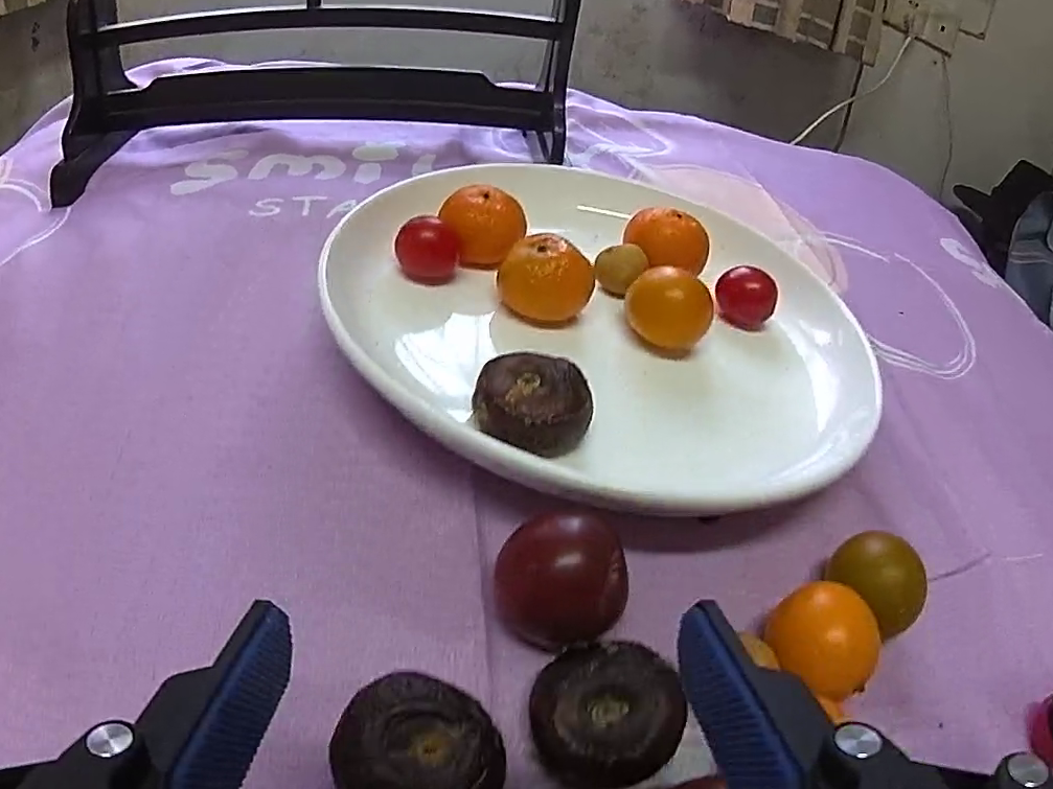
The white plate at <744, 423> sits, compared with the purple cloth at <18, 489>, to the right in the photo.
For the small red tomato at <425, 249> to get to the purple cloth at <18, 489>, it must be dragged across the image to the left.
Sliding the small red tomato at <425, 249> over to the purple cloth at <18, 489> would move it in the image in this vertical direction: down.
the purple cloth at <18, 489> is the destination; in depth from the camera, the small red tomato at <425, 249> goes closer
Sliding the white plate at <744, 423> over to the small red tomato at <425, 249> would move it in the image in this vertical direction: up.
